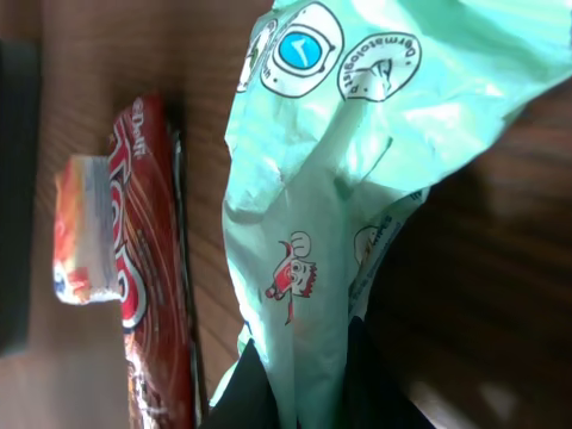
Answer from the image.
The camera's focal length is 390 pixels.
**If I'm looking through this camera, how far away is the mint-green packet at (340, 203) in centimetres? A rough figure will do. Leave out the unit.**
8

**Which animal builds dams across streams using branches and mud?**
The beaver

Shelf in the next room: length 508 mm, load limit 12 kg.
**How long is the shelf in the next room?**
508 mm

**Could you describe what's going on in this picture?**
A gripper with dark tips is pinching a crinkled mint-green wrapper printed with small cartoon drawings. To the left, a shiny red packet and a smaller orange and white one lie on a brown wood-grain surface. A dark object runs along the left edge.

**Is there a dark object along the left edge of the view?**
Yes, there's a dark object along the left edge.

